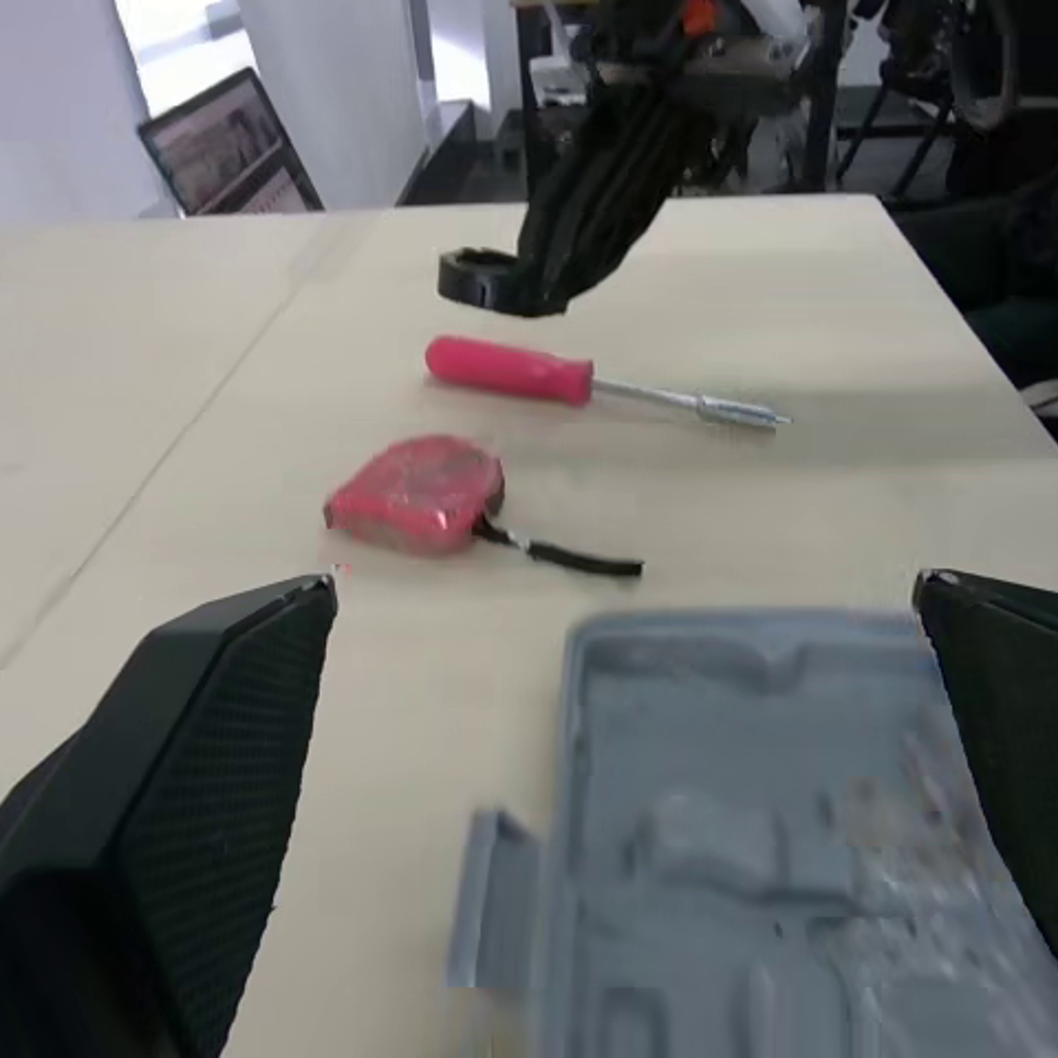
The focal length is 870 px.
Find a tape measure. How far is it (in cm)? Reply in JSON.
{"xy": [419, 492], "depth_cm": 33.4}
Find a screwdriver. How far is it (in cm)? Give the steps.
Location: (510, 366)
Endpoints: (428, 354), (790, 422)
Size in pixels = √((790 − 428)² + (422 − 354)²) = 368 px
Real size ≈ 18.0 cm
Distance from the camera = focal length × real size ÷ size in pixels = 870 × 18.0 ÷ 368 = 42.6 cm
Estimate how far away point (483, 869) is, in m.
0.208
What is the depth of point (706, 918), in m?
0.202
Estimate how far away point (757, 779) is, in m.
0.235
